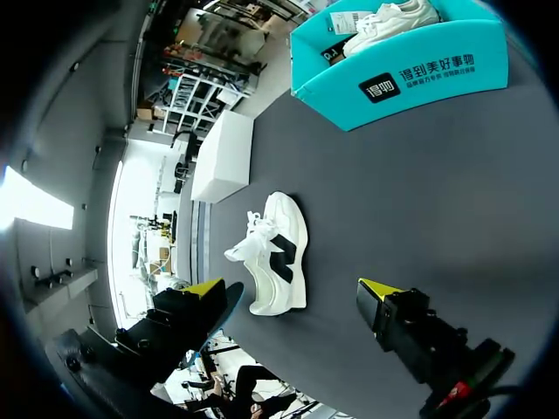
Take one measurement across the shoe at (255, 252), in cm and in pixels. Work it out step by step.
Real size: about 16.6 cm
Edges: (225, 252), (302, 254)
Size in the image = sqrt((302 - 225)^2 + (254 - 252)^2) = 77 px
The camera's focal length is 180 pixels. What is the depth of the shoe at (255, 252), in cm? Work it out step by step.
Depth = focal length * real size / size in the image = 180 * 16.6 / 77 = 38.8 cm
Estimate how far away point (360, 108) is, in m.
0.28
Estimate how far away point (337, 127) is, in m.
0.38
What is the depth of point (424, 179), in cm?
23.2
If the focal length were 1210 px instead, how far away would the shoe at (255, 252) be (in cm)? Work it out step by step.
Depth = focal length * real size / size in the image = 1210 * 16.6 / 77 = 260.9 cm
